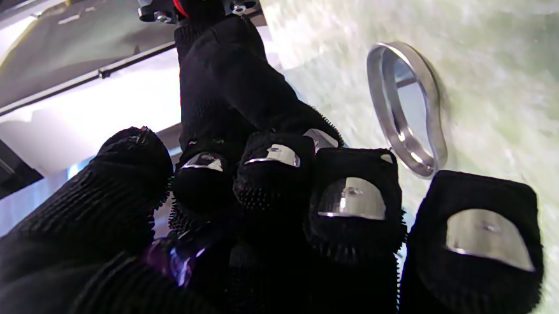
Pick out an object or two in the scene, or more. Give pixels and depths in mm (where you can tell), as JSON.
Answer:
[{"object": "rod", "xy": [176, 263]}, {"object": "round metal-looking culture dish", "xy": [405, 113], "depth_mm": 456}]

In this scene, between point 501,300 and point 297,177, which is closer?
point 501,300

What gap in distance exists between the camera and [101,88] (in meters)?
2.266

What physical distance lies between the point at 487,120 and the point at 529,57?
0.263 feet

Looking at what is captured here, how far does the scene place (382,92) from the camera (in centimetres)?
47.8

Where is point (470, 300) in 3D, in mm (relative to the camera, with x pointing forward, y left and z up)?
(60, -32, -24)

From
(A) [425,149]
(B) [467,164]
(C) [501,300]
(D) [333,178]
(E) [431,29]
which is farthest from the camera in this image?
(A) [425,149]

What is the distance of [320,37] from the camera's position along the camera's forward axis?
627 mm

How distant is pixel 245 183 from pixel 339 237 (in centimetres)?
2.8

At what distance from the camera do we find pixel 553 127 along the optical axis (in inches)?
10.77

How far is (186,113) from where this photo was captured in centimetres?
19.9

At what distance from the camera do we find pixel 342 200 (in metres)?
0.079

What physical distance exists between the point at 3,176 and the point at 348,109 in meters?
3.324

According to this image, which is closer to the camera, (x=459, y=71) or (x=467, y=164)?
(x=459, y=71)

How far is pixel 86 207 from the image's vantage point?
0.073 metres

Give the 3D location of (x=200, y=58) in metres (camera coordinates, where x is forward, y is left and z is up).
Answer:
(0.195, 0.045, 0.056)

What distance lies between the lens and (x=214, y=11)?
0.723 ft

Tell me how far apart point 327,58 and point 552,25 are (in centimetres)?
42.1
